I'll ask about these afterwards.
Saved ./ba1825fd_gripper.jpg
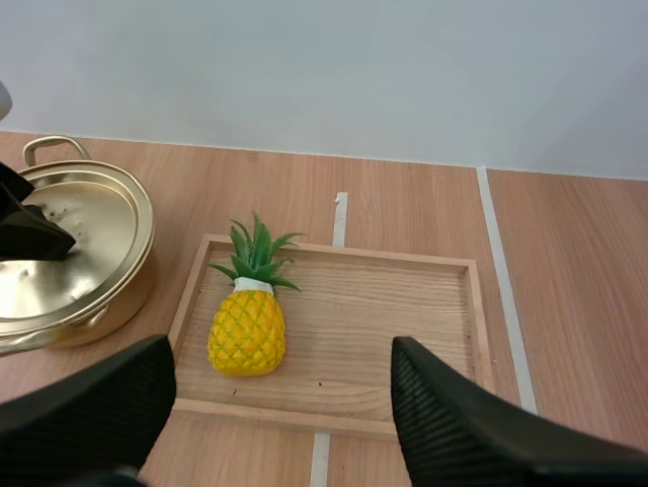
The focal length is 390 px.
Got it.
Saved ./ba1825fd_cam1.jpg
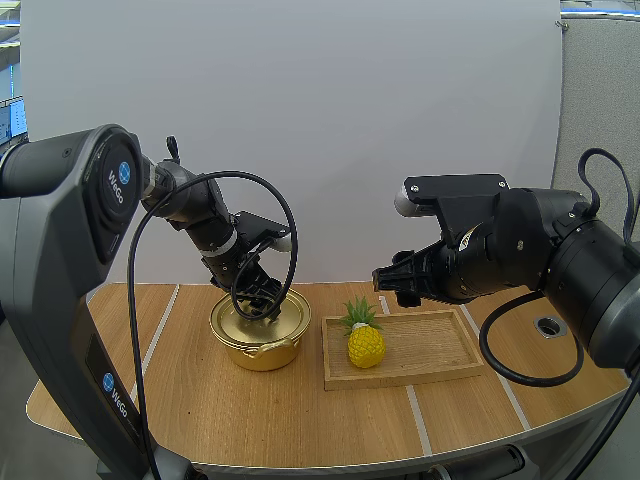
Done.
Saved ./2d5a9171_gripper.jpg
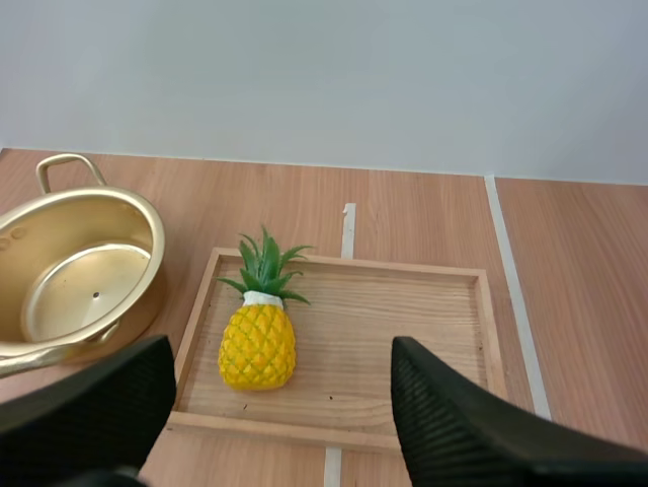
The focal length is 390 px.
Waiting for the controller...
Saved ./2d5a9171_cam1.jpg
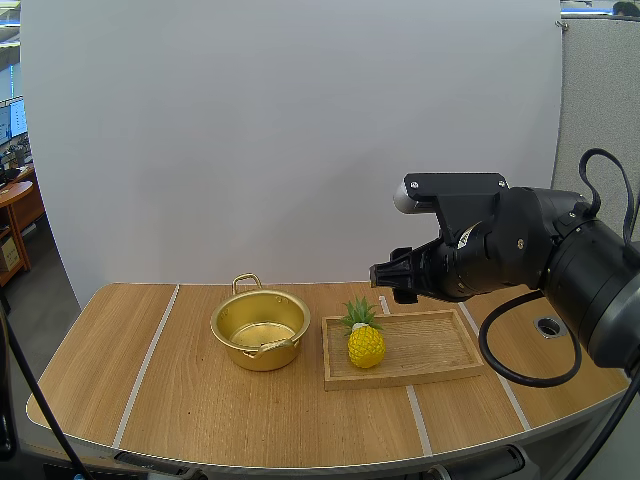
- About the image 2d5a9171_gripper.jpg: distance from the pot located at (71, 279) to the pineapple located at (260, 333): 22.4cm.
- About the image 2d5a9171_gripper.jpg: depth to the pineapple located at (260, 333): 28.1cm.
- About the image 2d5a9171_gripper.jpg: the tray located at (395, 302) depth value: 35.9cm.
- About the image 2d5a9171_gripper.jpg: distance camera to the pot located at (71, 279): 37.7cm.
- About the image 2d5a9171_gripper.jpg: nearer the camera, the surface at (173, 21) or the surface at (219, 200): The surface at (173, 21).
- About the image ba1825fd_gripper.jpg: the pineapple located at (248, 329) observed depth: 27.6cm.
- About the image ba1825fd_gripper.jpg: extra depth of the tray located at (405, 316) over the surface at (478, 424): 28.1cm.
